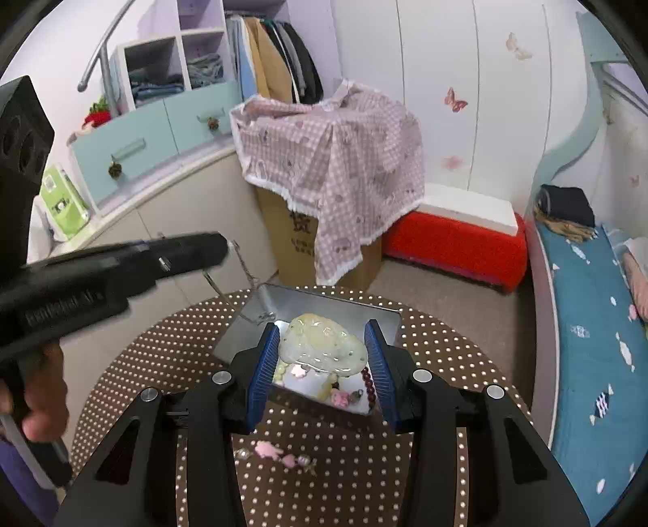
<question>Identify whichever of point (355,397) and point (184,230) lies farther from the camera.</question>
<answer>point (184,230)</answer>
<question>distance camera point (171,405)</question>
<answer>6.4 centimetres</answer>
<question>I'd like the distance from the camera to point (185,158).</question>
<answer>81.5 centimetres</answer>
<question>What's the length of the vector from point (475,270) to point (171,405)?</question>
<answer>133.7 centimetres</answer>
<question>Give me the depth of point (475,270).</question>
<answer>109.8 centimetres</answer>
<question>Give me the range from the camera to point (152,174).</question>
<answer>71.7 centimetres</answer>
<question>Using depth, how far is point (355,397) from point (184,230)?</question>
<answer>83.8 centimetres</answer>
